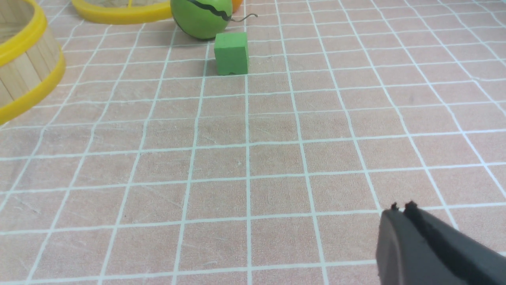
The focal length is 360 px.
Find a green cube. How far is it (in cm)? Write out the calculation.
Pixel: (231, 42)
Endpoints: (230, 33), (232, 73)
Span in pixels = sqrt((232 - 230)^2 + (73 - 33)^2) = 40 px
Real span ≈ 4.4 cm
Depth = focal length * real span / span in pixels = 360 * 4.4 / 40 = 39.6 cm
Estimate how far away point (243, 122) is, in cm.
34.3
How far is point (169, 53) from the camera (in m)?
0.447
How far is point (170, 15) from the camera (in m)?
0.519
